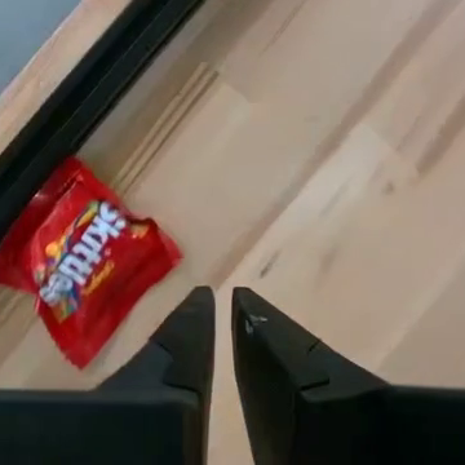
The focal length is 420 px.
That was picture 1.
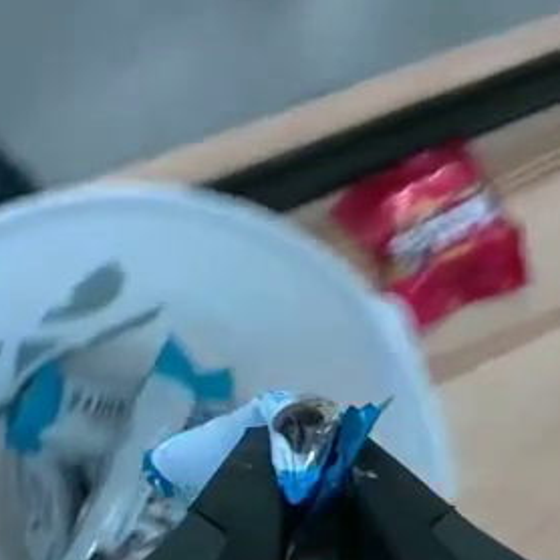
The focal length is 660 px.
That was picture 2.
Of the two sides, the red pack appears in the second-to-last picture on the left.
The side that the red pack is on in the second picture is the right.
